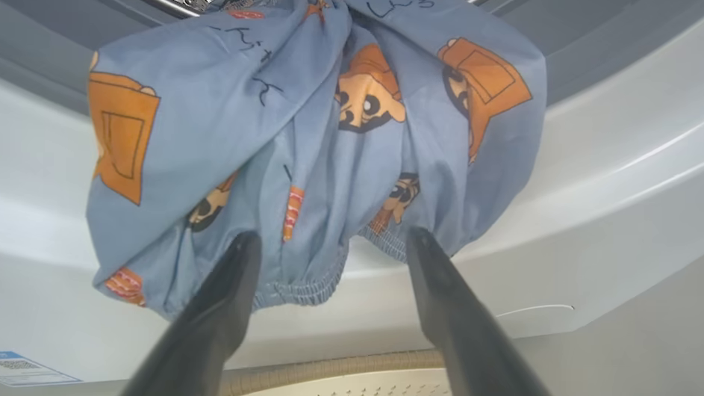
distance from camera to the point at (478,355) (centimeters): 6.8
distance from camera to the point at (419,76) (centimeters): 13.8
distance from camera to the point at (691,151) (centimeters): 16.4
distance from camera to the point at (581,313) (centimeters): 33.9
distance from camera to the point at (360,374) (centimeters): 27.5
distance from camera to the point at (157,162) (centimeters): 11.8
